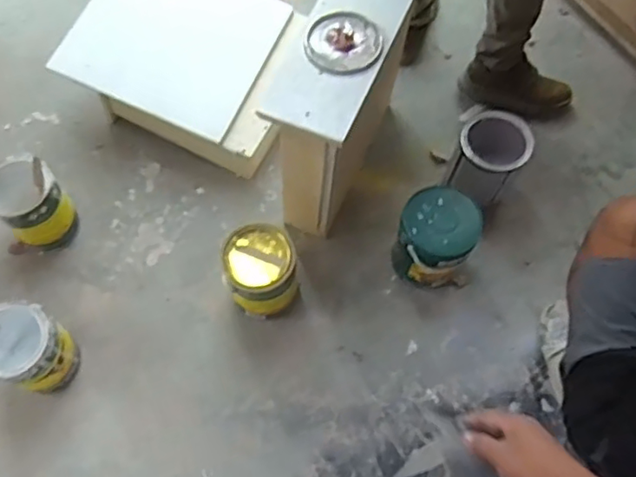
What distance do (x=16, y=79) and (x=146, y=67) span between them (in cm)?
49.4

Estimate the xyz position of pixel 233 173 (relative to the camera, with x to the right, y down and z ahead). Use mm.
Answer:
(-225, -171, 1565)

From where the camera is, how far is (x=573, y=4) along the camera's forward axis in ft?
5.809

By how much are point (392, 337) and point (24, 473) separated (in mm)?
928

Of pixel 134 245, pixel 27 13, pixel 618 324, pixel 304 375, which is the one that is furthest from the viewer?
pixel 27 13

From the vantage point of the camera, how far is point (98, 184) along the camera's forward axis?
1.579m

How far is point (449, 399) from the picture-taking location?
1.393 metres

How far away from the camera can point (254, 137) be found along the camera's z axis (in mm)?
1502

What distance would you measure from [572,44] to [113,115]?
131.3 centimetres

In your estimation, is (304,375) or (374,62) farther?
(304,375)

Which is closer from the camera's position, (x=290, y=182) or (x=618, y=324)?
(x=618, y=324)

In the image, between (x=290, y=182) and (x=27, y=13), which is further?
(x=27, y=13)

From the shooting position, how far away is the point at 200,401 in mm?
1363

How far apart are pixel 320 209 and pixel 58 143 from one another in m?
0.810

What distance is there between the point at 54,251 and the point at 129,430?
52.6 centimetres

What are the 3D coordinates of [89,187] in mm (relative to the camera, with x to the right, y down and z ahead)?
(-625, -139, 1573)

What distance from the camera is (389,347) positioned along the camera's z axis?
146.1 cm

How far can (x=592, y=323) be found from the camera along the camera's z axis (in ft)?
3.641

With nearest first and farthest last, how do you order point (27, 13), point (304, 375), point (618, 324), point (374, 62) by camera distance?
1. point (618, 324)
2. point (374, 62)
3. point (304, 375)
4. point (27, 13)

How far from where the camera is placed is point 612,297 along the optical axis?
107.8cm

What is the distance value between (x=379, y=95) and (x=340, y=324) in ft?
2.129

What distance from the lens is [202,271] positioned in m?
1.496

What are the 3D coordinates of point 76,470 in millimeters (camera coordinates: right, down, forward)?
(-549, 530, 1276)
